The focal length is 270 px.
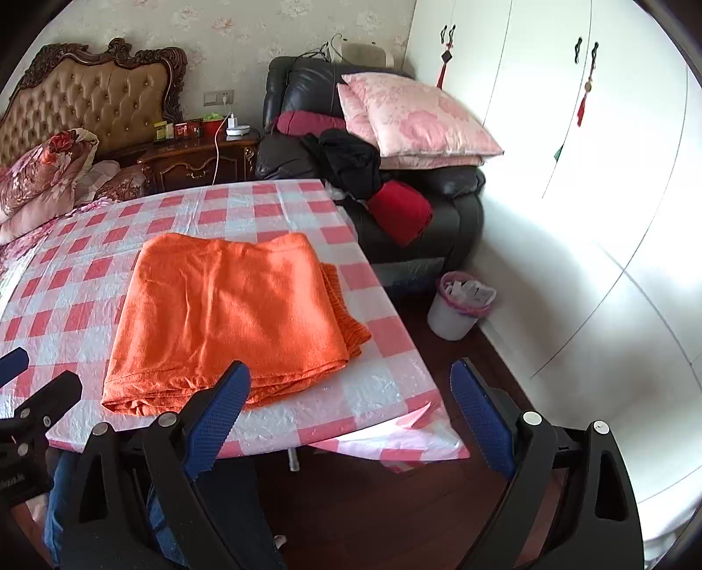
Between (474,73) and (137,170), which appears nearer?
(474,73)

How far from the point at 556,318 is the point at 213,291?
101.9cm

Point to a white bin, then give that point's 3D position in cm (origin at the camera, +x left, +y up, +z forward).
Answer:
[461,303], at (-41.5, -4.6, 98.1)

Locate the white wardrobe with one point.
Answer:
(592,176)

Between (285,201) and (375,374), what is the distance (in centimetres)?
41.2

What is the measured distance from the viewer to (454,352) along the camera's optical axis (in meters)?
1.072

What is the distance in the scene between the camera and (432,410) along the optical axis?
26.8cm

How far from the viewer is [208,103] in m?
1.069

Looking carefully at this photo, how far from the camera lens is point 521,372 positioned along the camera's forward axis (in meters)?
0.944

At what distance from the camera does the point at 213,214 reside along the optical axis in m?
0.466

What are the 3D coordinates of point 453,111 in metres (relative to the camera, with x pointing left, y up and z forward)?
(-0.382, 0.685, 0.814)

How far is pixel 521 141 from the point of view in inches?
29.95

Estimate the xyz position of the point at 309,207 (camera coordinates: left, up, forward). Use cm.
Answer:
(8.8, 17.1, 52.9)

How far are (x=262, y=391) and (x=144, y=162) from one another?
1.195 metres

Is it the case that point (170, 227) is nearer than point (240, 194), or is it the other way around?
point (170, 227)

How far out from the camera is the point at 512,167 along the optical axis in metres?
0.835

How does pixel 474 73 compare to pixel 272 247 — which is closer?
pixel 272 247

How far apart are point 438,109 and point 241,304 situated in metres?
0.959

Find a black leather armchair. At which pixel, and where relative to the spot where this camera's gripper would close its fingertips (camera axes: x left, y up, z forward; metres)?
(447, 221), offset (-0.351, 0.296, 0.814)

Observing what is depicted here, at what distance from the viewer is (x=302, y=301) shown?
289mm
